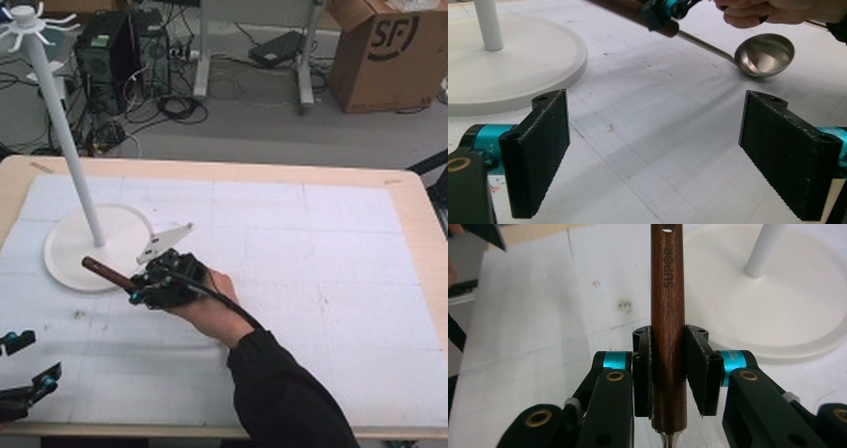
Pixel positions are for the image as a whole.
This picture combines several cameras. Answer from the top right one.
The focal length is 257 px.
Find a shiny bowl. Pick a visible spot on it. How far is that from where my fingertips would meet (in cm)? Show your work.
Where the fingertips would meet: pixel (653, 108), depth ≈ 11.2 cm
Shiny bowl: pixel (763, 54), depth ≈ 32.1 cm
Forward = object depth - fingertip depth = 32.1 - 11.2 = 20.9 cm
Right of the fingertips ≈ 15.8 cm
Down from the fingertips ≈ -5.4 cm
Straight-line distance = √(forward² + right² + down²) = √(20.9² + 15.8² + (-5.4)²) = 26.8 cm
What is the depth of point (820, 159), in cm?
6.8
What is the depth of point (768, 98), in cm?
9.6
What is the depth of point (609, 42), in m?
0.359
